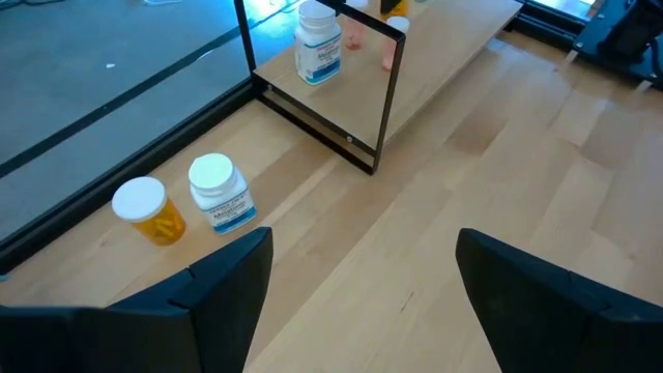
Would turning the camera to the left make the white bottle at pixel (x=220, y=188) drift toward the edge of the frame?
no
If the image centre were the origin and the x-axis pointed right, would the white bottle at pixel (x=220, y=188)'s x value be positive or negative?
negative
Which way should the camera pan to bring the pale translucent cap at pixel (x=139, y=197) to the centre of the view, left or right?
left
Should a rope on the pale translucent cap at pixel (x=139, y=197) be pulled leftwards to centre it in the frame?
no
